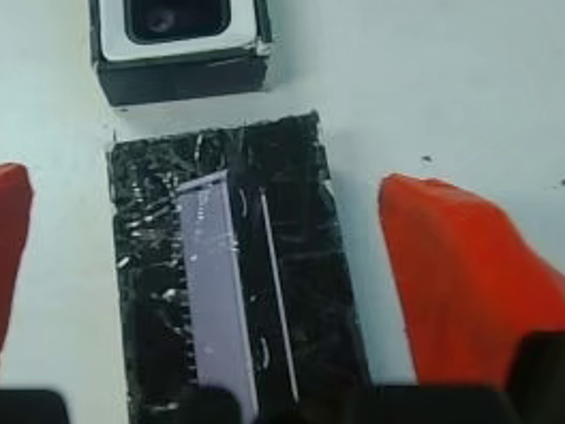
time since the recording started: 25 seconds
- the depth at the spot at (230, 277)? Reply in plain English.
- Estimated at 15.2 cm.
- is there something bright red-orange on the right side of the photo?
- yes, there's a bright red-orange gripper finger on the right.
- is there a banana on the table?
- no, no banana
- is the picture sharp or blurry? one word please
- blurry
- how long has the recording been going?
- 25 seconds
